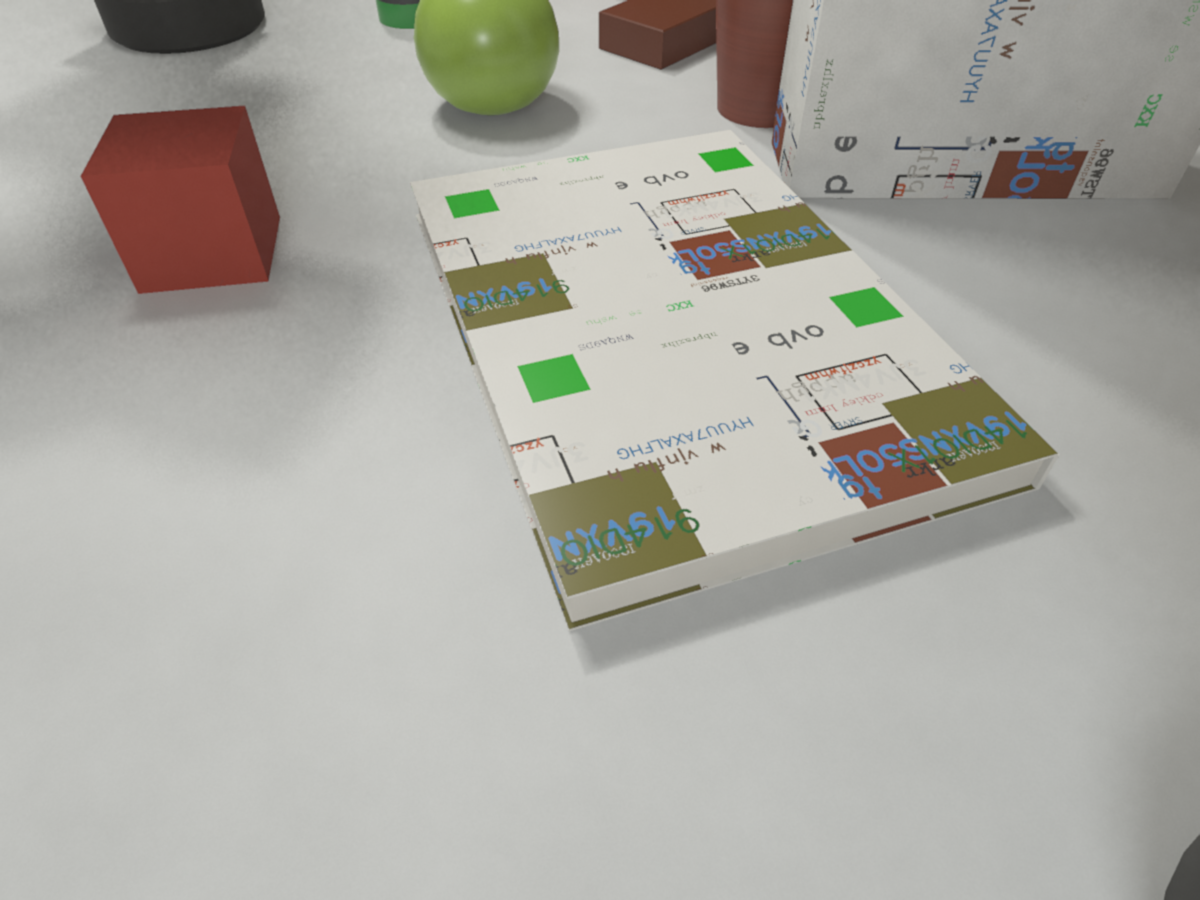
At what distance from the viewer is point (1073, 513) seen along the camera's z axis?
0.852 feet

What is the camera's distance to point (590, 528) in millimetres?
234

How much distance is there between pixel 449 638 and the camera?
0.229m

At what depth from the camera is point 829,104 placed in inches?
14.23

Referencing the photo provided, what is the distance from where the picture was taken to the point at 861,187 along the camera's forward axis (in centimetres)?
39.0

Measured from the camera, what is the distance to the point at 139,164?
12.17 inches

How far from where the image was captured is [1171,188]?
15.35 inches

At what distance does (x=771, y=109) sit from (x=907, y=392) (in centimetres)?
23.2

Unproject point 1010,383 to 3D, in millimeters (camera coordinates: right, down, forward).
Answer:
(151, -25, 303)

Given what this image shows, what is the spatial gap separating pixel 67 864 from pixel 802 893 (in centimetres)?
16.8

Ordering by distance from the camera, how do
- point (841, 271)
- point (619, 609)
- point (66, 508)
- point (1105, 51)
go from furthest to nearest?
point (1105, 51), point (841, 271), point (66, 508), point (619, 609)

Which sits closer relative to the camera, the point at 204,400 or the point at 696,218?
the point at 204,400

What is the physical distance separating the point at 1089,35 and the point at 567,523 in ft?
1.003

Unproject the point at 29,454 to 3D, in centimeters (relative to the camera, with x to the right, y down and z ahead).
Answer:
(-19.3, 0.2, 27.8)

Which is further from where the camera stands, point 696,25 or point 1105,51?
point 696,25

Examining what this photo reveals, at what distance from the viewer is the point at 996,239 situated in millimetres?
370

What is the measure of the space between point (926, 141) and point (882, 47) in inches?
2.00
